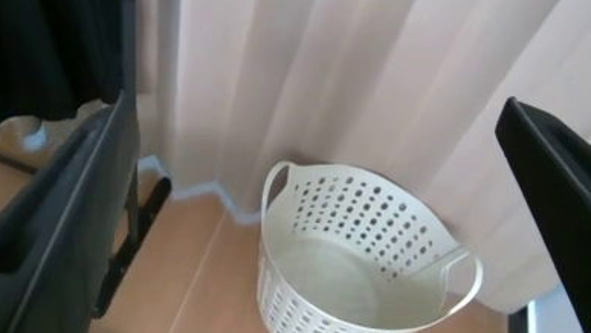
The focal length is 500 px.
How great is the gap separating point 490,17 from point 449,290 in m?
0.61

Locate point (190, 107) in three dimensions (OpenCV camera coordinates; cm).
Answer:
(-24.7, -13.8, 114.7)

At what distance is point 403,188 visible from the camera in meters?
1.16

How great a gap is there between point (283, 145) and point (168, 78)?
0.30 meters

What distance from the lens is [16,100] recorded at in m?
0.92

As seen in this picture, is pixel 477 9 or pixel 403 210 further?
pixel 403 210

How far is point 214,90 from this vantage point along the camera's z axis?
3.645ft

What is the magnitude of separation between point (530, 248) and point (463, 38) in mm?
582

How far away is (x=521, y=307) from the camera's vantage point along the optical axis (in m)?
1.34

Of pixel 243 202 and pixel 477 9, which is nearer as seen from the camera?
pixel 477 9

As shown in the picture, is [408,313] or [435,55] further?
[408,313]

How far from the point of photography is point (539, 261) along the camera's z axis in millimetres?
1180

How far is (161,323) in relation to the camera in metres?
1.13

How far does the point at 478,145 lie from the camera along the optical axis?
38.97 inches

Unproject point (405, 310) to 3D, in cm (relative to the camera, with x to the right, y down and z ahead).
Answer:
(25.5, 33.3, 116.7)

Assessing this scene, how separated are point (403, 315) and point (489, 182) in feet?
1.20

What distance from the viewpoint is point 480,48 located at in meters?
0.83

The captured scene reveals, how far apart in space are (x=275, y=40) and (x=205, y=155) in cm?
44.6

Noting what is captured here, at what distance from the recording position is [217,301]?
1194 millimetres

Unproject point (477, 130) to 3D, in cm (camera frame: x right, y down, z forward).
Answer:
(35.3, -7.0, 96.2)

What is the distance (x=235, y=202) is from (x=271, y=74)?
47.5 cm
